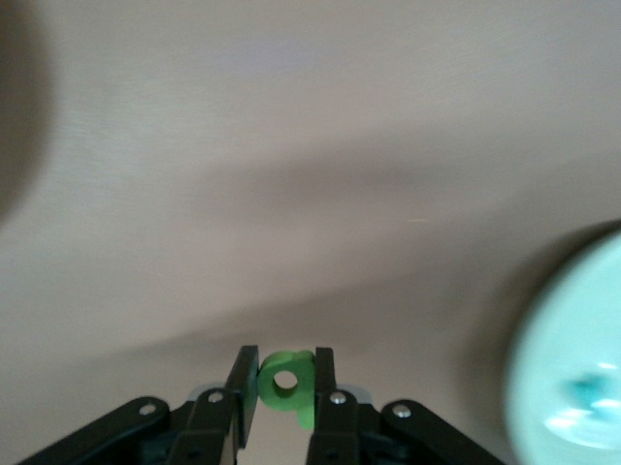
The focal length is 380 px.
Q1. Distance, the spot at pixel (378, 384) to the spot at pixel (565, 317), in centimeters?
A1. 11.8 centimeters.

Q2. Could you estimate how far the spot at pixel (565, 317) is from the camera, in centimeters?
A2. 22.2 centimeters.

Q3. Estimate the distance from the camera to the spot at pixel (149, 130). Use centimeters.
A3. 18.2 centimeters.

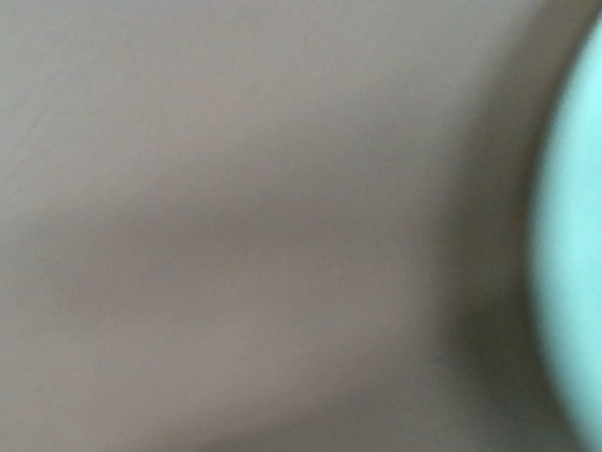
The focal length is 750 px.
Q4. Distance, the spot at pixel (526, 235) to the spot at pixel (562, 326), in centimeters?
A4. 3.2 centimeters.

Q5. Could you estimate how far the spot at pixel (301, 193) is from the camera, in centimeters?
A5. 20.6 centimeters.

Q6. Estimate the distance from the camera to the spot at pixel (454, 318). Use centimeters.
A6. 21.9 centimeters.

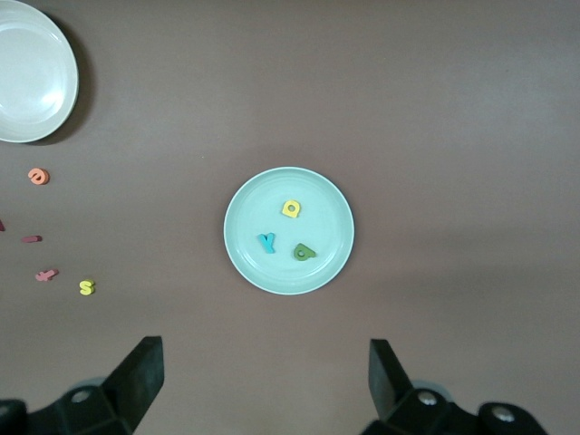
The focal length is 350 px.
Q7. Distance, the spot at pixel (238, 273) to the spot at pixel (474, 238), in centimeters?
A7. 38.2 centimeters.

Q8. Could you estimate how far the spot at pixel (528, 151) is from the camera, in centimeters?
A8. 52.9 centimeters.

Q9. Estimate the distance from the camera to the spot at pixel (474, 238). Use centimeters.
A9. 55.3 centimeters.

